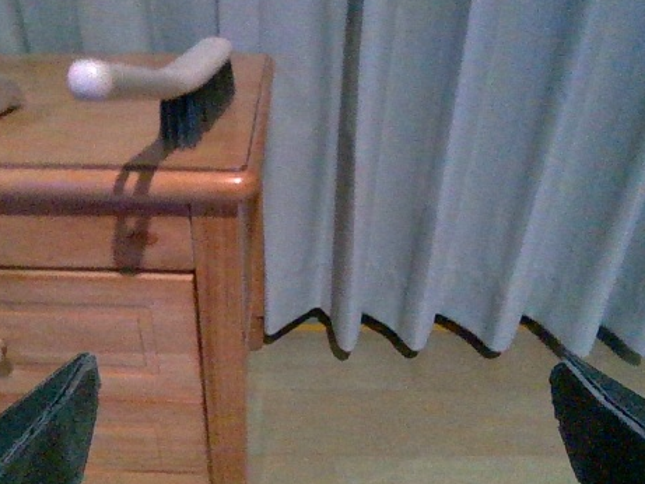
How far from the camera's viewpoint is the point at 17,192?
377 mm

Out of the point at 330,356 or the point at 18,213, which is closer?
the point at 18,213

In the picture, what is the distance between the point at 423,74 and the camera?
30.51 inches

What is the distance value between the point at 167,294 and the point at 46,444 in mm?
382

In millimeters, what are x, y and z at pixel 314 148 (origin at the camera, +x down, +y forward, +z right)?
(-136, 817, -13)

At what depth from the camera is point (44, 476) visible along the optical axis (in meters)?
0.078

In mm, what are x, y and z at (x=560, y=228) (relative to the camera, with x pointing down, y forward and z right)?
(-21, 935, 384)

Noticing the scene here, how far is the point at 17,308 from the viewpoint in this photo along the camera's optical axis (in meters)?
0.453

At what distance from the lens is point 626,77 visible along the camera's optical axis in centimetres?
79.7

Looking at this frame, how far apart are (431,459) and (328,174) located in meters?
0.441

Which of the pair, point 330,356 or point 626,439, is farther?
point 330,356

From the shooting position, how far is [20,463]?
0.235 ft

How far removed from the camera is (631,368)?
1010 mm

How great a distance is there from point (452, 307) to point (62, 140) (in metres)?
0.752

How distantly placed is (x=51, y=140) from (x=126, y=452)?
329 millimetres

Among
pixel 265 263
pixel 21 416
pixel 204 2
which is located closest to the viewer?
pixel 21 416

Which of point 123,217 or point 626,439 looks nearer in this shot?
point 626,439

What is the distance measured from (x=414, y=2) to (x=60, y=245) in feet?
1.779

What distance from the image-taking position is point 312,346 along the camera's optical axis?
1.002m

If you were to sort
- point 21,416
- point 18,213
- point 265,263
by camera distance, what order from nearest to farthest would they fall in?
point 21,416
point 18,213
point 265,263

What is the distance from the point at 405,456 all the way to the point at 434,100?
504 mm

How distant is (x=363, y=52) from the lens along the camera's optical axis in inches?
27.98

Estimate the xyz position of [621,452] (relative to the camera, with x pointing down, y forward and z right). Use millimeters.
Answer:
(31, 86, 44)
